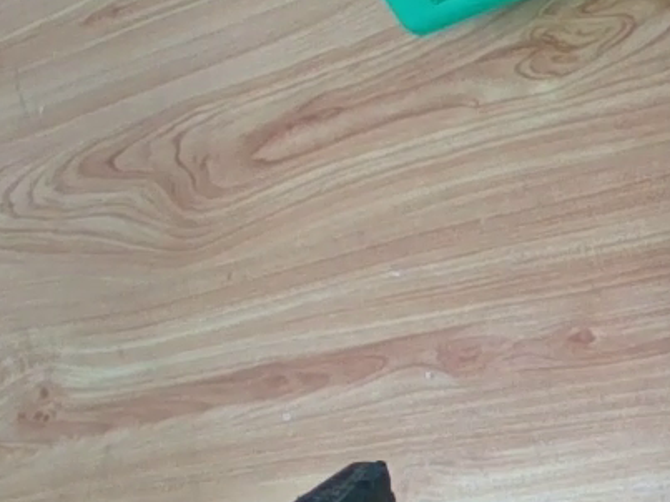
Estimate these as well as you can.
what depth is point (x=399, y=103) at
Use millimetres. Approximately 413 millimetres.
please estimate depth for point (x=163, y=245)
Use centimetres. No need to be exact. Close to 49 centimetres.
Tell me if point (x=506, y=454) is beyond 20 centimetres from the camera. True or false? True.
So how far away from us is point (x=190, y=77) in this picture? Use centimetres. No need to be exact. 49 centimetres, roughly.
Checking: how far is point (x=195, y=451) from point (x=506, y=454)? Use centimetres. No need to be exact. Close to 15 centimetres.
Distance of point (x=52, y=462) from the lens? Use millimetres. Close to 519 millimetres.
